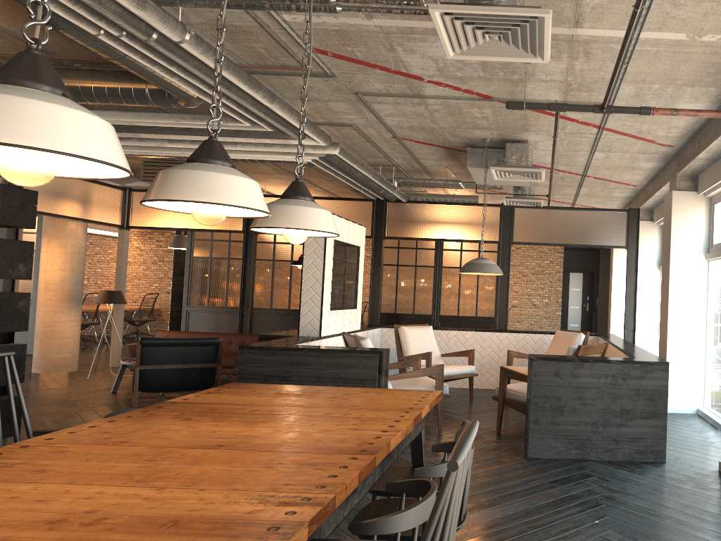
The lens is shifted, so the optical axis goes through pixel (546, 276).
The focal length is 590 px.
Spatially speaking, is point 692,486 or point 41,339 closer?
point 692,486

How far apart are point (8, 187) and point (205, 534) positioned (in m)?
4.48

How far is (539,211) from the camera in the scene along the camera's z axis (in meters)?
9.09

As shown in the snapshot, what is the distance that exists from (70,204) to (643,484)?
8.47 meters

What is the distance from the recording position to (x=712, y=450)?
17.3ft

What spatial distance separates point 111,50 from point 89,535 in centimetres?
365

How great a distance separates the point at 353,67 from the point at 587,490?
372 centimetres

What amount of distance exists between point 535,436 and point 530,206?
192 inches

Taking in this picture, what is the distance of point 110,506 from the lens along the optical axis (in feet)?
4.52

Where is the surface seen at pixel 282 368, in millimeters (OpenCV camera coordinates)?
(-2157, 756, 4799)

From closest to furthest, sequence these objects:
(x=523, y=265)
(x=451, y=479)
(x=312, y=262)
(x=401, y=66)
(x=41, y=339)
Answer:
(x=451, y=479)
(x=401, y=66)
(x=312, y=262)
(x=41, y=339)
(x=523, y=265)

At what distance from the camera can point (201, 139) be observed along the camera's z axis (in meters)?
5.63

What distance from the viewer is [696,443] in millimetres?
5522

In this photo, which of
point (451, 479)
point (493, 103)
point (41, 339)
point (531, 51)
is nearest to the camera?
point (451, 479)

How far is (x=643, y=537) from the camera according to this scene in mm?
3285

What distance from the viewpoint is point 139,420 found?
7.37ft

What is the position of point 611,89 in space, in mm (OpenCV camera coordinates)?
(440, -1274, 3985)

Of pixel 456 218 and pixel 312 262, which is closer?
pixel 312 262

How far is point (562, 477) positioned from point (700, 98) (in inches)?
132

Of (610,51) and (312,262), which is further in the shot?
(312,262)

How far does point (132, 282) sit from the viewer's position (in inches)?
540

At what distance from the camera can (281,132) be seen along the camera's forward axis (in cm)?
544

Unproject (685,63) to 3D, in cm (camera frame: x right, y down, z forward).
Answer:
(103, -159, 435)
